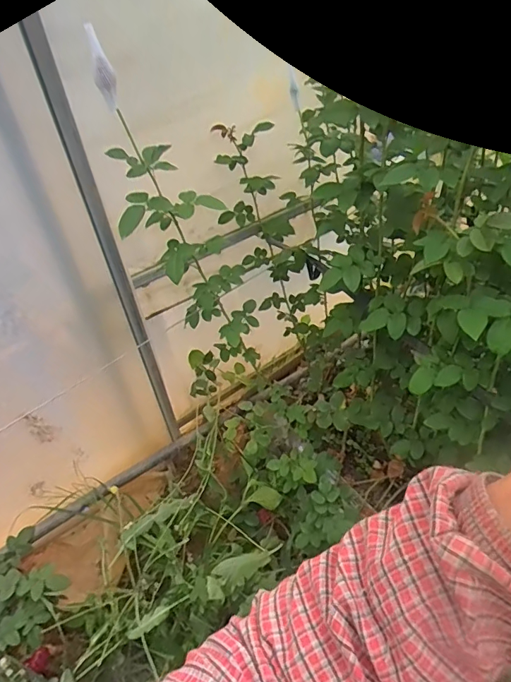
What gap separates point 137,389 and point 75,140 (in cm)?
64.3

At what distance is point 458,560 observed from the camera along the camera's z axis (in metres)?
0.206

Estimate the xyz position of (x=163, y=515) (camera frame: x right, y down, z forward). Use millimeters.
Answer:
(-229, 433, 1117)

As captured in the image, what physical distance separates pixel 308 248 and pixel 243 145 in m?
0.262

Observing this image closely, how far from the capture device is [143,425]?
1230mm

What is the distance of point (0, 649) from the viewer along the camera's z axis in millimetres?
952

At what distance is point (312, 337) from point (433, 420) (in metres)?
0.397

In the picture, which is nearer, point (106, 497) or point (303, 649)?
point (303, 649)

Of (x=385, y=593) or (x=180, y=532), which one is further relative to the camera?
(x=180, y=532)

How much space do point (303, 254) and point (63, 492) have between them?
83.6 centimetres

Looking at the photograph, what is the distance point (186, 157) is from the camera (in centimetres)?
90.9

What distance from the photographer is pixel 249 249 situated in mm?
1137

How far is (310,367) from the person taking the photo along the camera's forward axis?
1280mm

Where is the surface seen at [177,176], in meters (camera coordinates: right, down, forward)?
(-0.158, -0.332, 0.909)

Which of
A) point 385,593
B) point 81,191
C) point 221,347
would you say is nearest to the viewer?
point 385,593

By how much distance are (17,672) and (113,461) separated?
18.55 inches

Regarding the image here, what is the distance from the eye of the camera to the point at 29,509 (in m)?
1.112

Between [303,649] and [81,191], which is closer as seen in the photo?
[303,649]

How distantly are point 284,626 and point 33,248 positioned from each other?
38.12 inches

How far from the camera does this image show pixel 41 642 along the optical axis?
100.3cm

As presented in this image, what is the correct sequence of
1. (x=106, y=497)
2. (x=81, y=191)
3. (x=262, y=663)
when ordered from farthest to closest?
(x=106, y=497)
(x=81, y=191)
(x=262, y=663)

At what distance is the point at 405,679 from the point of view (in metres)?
0.223

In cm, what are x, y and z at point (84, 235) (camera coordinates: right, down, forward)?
(-32.8, -20.2, 86.1)
